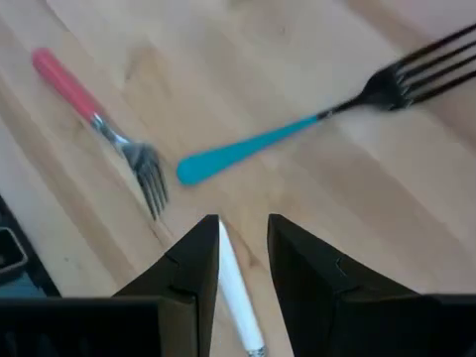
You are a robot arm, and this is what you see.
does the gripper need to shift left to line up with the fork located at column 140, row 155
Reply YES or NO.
YES
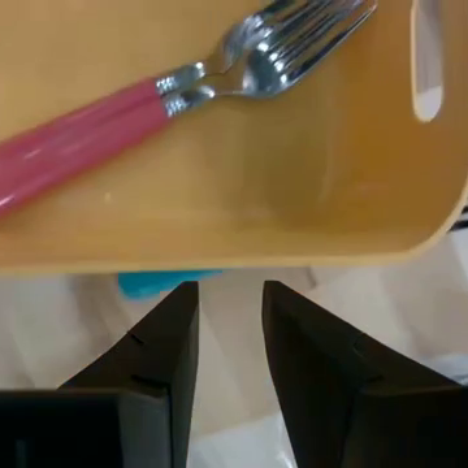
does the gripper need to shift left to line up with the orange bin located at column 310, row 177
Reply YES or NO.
NO
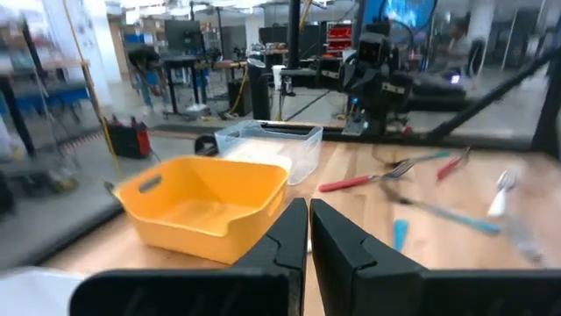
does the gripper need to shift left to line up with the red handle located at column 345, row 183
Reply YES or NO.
NO
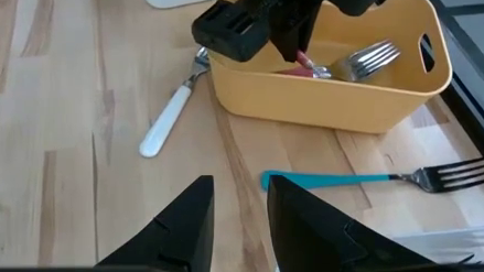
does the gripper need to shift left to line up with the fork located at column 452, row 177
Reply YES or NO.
NO
